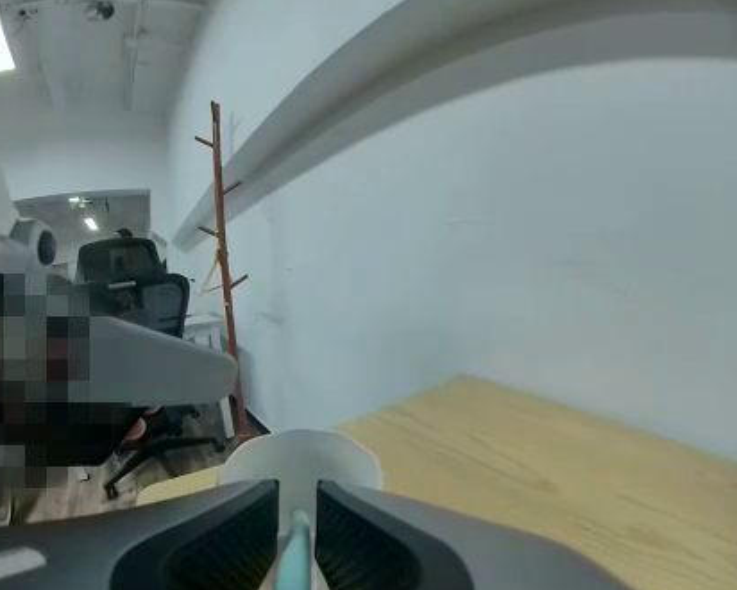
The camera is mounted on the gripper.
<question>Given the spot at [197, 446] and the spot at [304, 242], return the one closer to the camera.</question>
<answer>The spot at [304, 242].</answer>
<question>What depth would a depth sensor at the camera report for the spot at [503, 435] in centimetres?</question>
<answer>Approximately 34.4 cm.</answer>
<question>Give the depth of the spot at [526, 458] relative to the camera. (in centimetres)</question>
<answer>Approximately 29.4 cm.</answer>
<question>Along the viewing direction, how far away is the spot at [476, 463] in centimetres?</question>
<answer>Approximately 28.7 cm.</answer>
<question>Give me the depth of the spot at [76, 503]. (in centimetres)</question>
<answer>Approximately 56.0 cm.</answer>
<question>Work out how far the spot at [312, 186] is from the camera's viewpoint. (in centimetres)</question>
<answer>Approximately 88.7 cm.</answer>
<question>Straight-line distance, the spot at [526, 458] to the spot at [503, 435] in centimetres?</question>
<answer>Approximately 5.2 cm.</answer>
